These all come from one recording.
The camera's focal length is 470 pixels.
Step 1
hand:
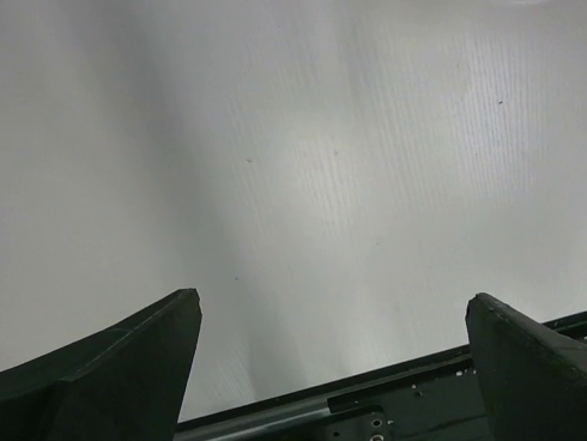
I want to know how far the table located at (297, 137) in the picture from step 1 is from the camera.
about 33.5 cm
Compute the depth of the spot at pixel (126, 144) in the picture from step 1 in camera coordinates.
about 33.2 cm
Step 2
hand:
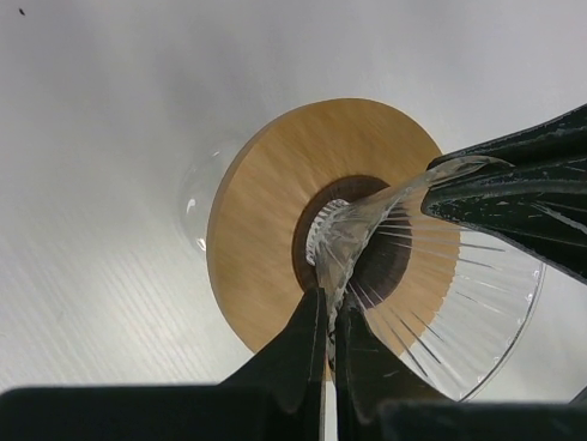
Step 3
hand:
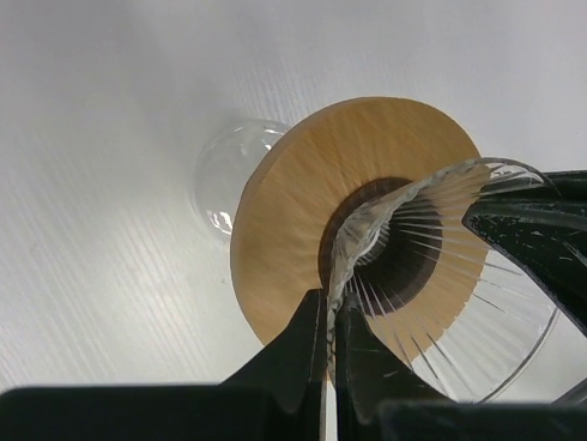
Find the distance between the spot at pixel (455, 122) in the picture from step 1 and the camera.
about 33.4 cm
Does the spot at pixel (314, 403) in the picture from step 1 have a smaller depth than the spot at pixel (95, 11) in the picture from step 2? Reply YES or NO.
NO
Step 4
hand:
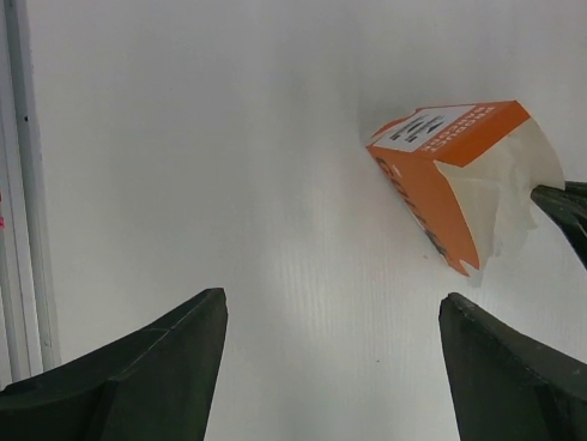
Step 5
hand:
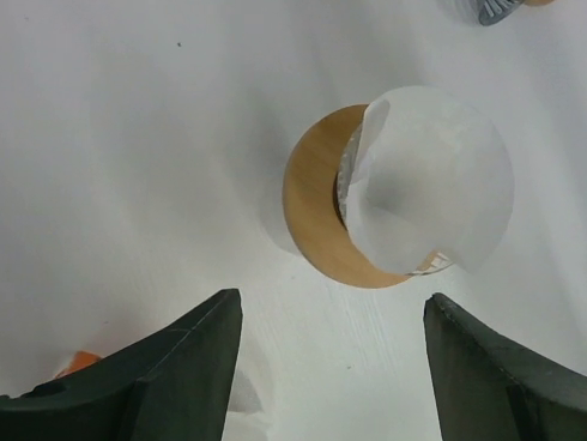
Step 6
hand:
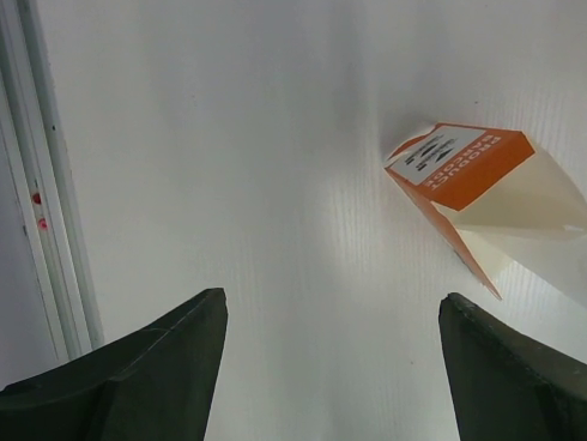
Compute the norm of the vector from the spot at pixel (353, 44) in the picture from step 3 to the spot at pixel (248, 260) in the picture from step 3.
about 20.4 cm
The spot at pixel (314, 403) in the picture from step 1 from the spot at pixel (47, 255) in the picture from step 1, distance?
about 26.0 cm
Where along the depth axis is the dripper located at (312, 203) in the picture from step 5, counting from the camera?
about 29.3 cm
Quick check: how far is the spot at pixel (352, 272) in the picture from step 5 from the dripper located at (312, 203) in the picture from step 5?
about 5.2 cm
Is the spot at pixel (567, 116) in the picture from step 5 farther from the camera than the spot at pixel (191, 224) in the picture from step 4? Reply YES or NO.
YES
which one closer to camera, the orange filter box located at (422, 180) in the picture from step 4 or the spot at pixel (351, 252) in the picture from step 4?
the orange filter box located at (422, 180) in the picture from step 4
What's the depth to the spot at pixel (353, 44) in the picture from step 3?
about 31.4 cm
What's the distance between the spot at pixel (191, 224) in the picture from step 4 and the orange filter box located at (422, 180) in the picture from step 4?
about 18.2 cm
